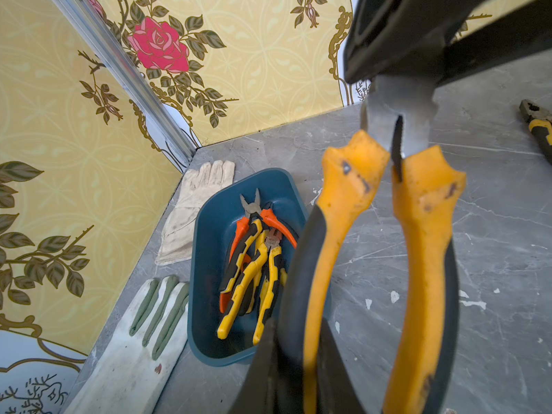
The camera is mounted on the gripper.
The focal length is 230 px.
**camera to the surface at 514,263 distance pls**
22.8 cm

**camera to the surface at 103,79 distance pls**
51.5 cm

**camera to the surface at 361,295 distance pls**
27.1 cm

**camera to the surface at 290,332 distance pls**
6.9 cm

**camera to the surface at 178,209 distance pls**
51.4 cm

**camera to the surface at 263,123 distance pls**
63.3 cm

